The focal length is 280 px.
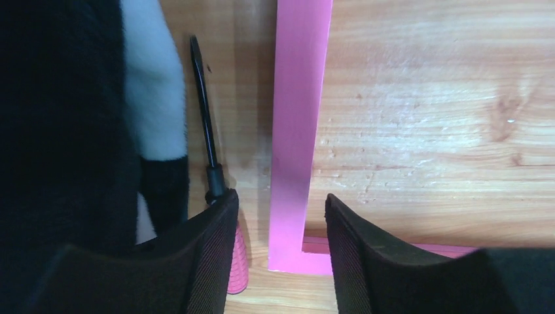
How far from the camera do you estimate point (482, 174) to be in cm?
16.2

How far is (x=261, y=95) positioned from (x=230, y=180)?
0.187 ft

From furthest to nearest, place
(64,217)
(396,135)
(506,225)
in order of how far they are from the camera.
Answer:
(506,225) → (396,135) → (64,217)

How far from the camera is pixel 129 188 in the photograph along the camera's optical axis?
10.4 cm

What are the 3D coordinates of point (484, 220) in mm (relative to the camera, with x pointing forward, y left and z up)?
(178, -129, -38)

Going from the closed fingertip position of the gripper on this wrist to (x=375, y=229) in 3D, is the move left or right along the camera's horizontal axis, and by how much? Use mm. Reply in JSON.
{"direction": "right", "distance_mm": 32}

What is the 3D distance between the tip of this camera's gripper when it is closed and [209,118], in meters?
0.055

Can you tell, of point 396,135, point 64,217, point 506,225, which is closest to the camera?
point 64,217

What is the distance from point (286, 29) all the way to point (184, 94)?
0.062m

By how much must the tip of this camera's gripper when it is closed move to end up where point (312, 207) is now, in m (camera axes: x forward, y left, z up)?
(0.030, -0.020, -0.012)

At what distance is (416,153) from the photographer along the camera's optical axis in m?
0.157

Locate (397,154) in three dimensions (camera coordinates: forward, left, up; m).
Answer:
(0.158, -0.064, 0.003)

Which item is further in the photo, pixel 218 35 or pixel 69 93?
pixel 218 35

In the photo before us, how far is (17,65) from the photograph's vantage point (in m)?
0.061

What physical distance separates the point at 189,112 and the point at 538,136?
186 millimetres

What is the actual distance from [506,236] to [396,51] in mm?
150

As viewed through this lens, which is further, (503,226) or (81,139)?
(503,226)

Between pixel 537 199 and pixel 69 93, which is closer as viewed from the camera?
pixel 69 93

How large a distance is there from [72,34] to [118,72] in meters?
0.029

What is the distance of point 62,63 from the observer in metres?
0.071

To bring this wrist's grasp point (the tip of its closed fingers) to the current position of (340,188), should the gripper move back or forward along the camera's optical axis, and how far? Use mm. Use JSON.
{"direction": "forward", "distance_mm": 22}

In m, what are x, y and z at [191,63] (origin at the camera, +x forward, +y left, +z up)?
(0.137, 0.044, 0.047)

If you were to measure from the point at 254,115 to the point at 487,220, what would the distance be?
0.530 feet

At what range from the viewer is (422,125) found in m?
0.148

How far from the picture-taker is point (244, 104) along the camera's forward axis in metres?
0.147

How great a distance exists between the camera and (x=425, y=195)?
0.171m

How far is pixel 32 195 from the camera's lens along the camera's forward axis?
0.063m
